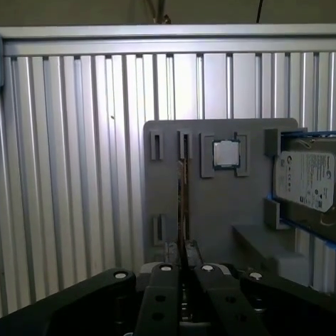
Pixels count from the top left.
Tell me how far it is between the tray near (245, 196) and the point at (54, 221).
Options: 25.9 cm | 66.0 cm | 41.3 cm | 105.3 cm
25.9 cm

Depth reading at the small square chip near (225, 153)?
Options: 36.2 cm | 66.2 cm | 19.7 cm | 10.8 cm
36.2 cm

What is the depth value of the hard drive near (316, 189)?
Options: 45.1 cm | 28.8 cm
28.8 cm

What's the range from the camera to the tray near (245, 196)?
Options: 18.8 cm | 77.0 cm | 38.0 cm | 156.1 cm
38.0 cm

Depth estimate for the point at (82, 35), please.
Options: 35.1 cm | 7.6 cm | 16.3 cm
35.1 cm

Straight-line distance, the hard drive near (316, 189) to the point at (316, 231)?
Options: 8.5 cm | 16.6 cm | 4.4 cm | 2.3 cm
4.4 cm

